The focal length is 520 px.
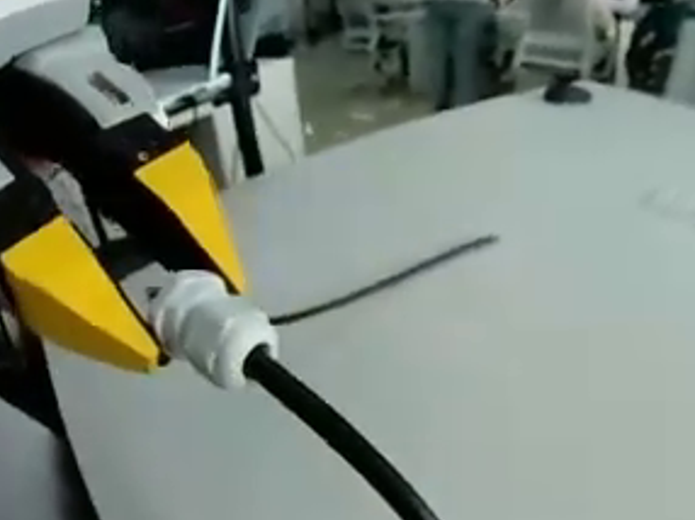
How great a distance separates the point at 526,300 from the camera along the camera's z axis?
0.369 metres

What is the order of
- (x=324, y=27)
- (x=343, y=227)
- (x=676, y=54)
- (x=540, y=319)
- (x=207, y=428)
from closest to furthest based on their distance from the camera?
(x=207, y=428)
(x=540, y=319)
(x=343, y=227)
(x=676, y=54)
(x=324, y=27)

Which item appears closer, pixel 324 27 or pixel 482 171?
pixel 482 171

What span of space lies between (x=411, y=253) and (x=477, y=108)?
1.820ft

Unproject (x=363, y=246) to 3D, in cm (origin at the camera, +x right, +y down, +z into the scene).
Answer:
(1.5, -1.2, 48.3)

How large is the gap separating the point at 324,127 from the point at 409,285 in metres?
3.316

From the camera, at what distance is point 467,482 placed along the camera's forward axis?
24.0 cm

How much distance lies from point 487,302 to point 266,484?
21.0 cm

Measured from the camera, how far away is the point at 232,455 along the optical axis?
0.937 feet

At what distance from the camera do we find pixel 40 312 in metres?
0.116

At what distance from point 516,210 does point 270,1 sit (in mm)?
5514

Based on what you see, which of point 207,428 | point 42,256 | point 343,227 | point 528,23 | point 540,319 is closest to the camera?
point 42,256

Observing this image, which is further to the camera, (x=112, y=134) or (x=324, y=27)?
(x=324, y=27)

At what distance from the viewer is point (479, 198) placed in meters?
0.541

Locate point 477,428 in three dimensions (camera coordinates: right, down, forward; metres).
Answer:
(0.072, 0.095, 0.270)

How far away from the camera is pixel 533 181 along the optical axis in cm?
56.9

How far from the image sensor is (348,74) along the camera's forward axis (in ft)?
15.961

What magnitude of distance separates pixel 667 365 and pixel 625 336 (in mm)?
39

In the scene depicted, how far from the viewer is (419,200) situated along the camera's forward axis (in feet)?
1.820

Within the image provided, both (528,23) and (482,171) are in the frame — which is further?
(528,23)

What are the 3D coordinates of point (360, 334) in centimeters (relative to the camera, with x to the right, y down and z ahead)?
(0.9, 5.3, 36.5)

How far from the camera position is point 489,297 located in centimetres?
37.9

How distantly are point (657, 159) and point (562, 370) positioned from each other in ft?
1.573
